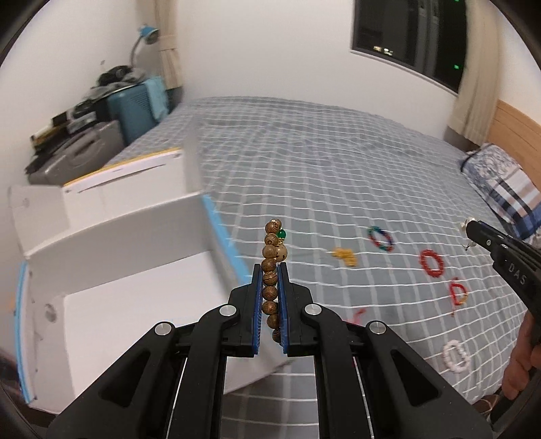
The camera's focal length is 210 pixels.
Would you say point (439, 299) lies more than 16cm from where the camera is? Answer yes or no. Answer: Yes.
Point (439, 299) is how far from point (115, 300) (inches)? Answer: 23.0in.
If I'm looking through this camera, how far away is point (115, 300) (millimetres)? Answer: 252mm.
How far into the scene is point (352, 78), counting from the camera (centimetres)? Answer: 87.9cm.
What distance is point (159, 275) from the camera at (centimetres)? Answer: 30.1cm.
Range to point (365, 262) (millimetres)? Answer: 348mm.
